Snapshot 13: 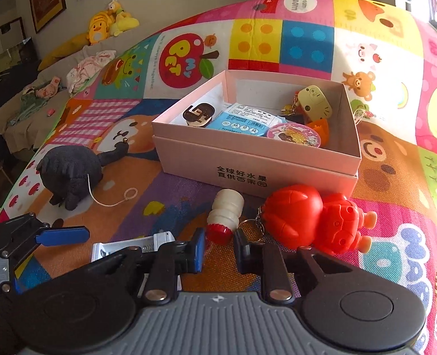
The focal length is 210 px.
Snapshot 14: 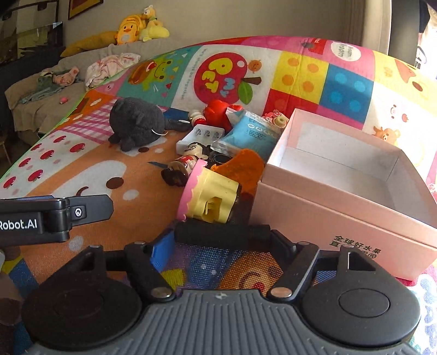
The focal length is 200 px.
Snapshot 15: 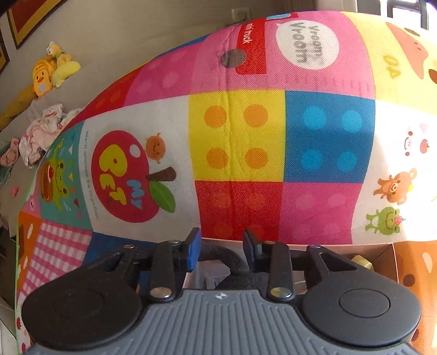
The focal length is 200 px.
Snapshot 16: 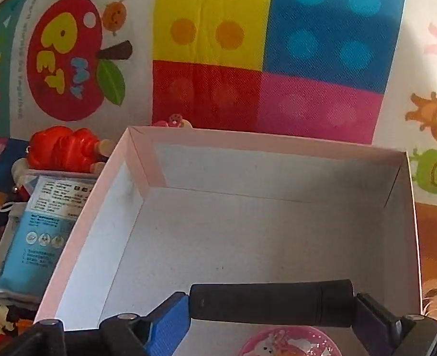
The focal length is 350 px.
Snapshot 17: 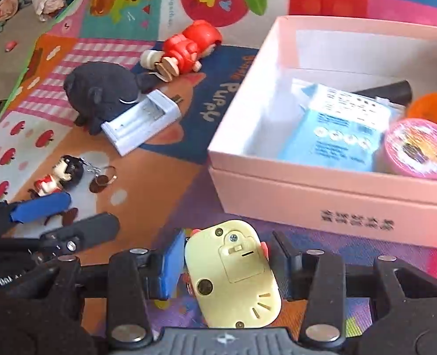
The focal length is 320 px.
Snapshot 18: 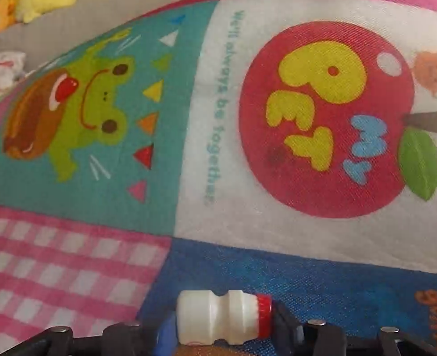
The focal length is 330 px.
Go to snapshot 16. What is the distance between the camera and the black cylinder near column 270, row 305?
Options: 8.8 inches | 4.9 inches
4.9 inches
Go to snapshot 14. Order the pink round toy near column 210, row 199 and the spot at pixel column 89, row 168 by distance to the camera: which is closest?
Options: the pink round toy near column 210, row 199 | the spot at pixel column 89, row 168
the pink round toy near column 210, row 199
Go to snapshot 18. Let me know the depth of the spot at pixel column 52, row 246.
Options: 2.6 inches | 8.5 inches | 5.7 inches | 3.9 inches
8.5 inches
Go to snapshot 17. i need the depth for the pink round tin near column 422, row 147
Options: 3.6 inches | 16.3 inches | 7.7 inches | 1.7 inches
7.7 inches
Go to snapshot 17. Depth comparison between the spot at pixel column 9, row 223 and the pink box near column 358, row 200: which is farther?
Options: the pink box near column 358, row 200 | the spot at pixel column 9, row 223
the spot at pixel column 9, row 223
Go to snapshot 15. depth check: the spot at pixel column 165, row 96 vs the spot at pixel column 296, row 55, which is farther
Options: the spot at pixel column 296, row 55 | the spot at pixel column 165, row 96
the spot at pixel column 165, row 96
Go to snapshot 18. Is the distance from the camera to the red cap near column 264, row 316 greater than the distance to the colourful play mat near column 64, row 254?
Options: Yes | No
No
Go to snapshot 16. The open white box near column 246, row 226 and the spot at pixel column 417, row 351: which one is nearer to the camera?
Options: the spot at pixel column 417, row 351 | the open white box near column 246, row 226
the spot at pixel column 417, row 351
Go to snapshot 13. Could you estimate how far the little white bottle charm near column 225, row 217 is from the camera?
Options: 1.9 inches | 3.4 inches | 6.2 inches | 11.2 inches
6.2 inches
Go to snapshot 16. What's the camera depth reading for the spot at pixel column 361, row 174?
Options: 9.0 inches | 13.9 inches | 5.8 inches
9.0 inches
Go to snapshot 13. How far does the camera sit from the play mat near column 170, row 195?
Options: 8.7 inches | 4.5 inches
8.7 inches
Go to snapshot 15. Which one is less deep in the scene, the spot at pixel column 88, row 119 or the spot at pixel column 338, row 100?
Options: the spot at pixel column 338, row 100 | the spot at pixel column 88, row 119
the spot at pixel column 338, row 100
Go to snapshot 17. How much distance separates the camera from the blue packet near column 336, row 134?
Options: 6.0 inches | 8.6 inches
8.6 inches
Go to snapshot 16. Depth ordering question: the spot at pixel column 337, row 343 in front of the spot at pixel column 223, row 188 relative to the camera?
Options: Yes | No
Yes
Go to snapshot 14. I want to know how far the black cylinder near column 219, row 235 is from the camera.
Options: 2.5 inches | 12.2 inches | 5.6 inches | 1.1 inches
5.6 inches
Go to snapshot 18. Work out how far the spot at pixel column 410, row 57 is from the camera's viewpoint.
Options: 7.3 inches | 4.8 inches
7.3 inches
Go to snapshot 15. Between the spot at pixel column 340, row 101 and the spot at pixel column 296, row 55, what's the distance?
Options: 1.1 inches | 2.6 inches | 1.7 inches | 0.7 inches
2.6 inches
